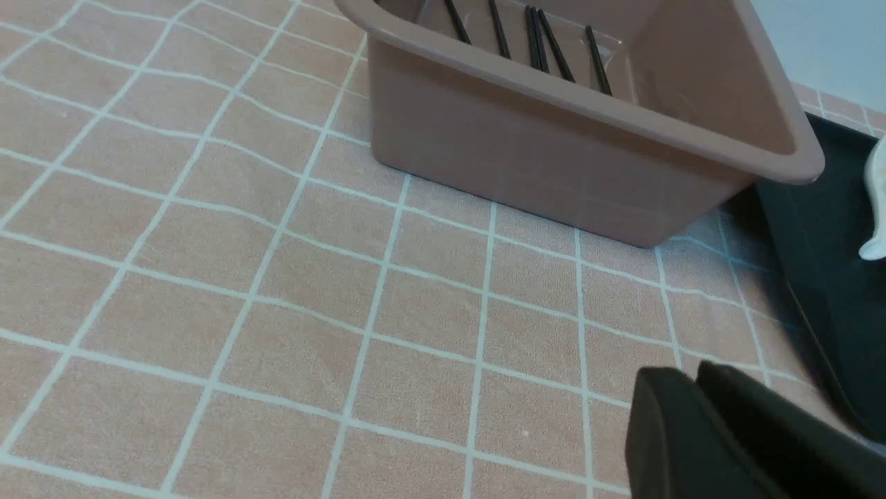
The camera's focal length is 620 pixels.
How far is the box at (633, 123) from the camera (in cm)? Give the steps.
Real size ≈ 20.1 cm
Endpoints: (370, 123), (808, 123)
Size in the image = 808 - 370 = 438 px
Distance = focal length · real size / size in the image = 620 · 20.1 / 438 = 28.5 cm
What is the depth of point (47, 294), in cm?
21.9
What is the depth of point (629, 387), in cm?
27.4
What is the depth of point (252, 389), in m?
0.220
